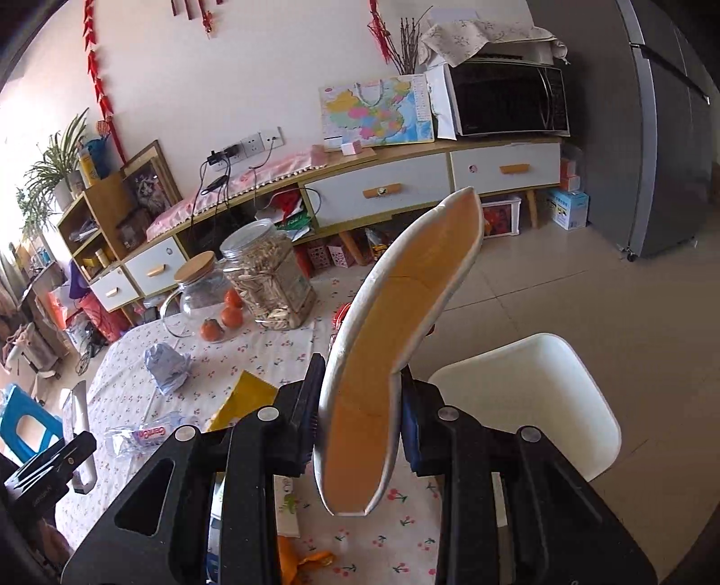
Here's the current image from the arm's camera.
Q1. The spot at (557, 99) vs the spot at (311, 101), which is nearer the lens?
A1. the spot at (557, 99)

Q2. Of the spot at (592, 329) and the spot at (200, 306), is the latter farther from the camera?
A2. no

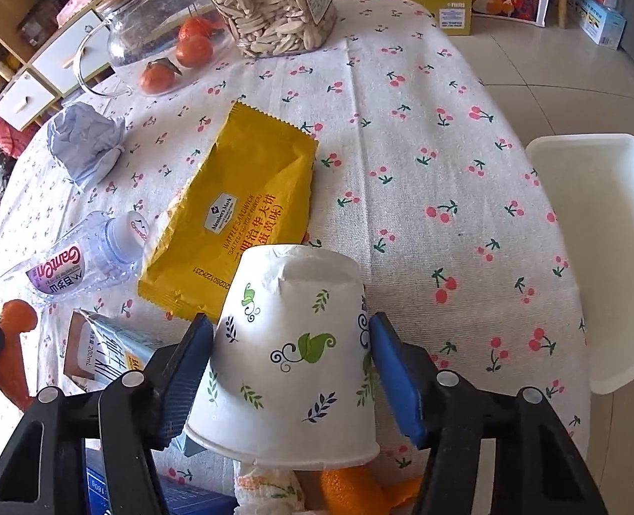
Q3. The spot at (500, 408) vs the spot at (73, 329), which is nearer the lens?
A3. the spot at (500, 408)

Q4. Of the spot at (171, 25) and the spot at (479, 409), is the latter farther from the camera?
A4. no

